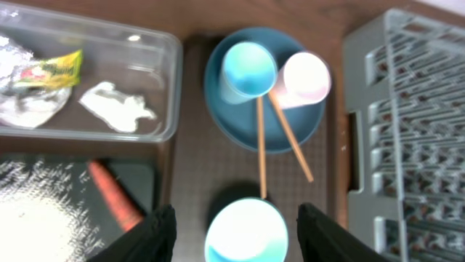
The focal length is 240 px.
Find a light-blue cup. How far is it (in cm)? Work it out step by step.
Position in the image: (249, 68)
Edge pixels: (248, 41), (248, 100)
Size in pixels = 100 - 41 = 59 px
True size ~ 8.1 cm
Depth = focal length * true size / size in pixels = 240 * 8.1 / 59 = 32.9 cm
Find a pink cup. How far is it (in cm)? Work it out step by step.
Position in the image: (301, 89)
Edge pixels: (295, 53), (305, 105)
Size in pixels = sqrt((305 - 295)**2 + (105 - 53)**2) = 53 px
True size ~ 7.8 cm
Depth = focal length * true size / size in pixels = 240 * 7.8 / 53 = 35.3 cm
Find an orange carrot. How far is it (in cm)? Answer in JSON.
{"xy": [128, 215], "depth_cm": 30.9}
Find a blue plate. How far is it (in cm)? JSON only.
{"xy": [235, 116], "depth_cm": 39.3}
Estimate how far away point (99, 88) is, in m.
0.327
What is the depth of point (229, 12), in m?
0.425
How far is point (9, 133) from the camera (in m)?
0.302
